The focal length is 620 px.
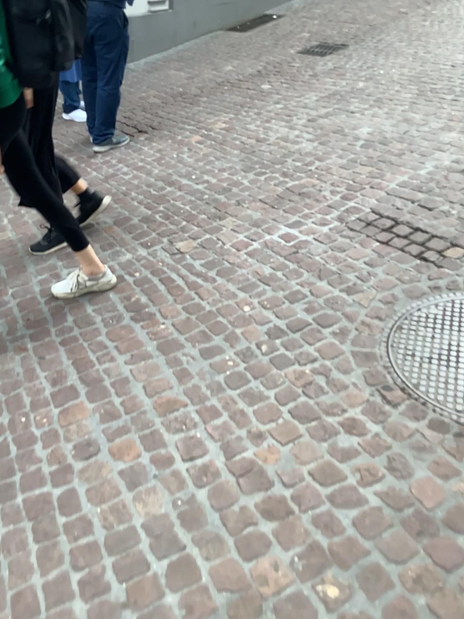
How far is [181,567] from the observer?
5.28 feet

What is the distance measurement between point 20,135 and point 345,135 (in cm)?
260

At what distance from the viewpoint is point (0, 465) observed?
6.45ft

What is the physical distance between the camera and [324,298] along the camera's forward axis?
2.59m

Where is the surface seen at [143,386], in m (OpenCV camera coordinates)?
(-0.32, 0.27, 2.22)

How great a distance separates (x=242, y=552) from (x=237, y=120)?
3.77 meters

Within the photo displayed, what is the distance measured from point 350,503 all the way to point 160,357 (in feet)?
3.06

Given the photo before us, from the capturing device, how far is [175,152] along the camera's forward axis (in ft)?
14.1

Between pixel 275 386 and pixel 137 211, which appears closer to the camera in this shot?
pixel 275 386

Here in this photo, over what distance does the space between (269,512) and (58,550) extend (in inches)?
22.6

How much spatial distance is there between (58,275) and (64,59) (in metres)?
1.06

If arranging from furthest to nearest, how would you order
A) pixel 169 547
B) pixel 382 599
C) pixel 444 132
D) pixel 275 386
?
pixel 444 132
pixel 275 386
pixel 169 547
pixel 382 599

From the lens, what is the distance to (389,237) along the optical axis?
9.76ft

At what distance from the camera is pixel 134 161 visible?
424cm

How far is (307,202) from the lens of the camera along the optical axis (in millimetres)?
3386

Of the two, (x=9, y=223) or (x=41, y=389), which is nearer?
(x=41, y=389)

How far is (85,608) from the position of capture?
1541 millimetres

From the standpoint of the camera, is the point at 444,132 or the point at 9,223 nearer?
the point at 9,223

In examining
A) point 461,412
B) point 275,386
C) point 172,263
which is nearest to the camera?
point 461,412

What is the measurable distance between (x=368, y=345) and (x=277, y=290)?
0.52 meters

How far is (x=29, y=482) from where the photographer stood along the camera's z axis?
1.89m

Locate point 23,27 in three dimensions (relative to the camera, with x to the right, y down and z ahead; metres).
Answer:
(-0.69, -0.93, 2.00)

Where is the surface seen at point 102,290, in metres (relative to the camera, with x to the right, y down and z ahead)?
(-0.58, -0.09, 2.76)
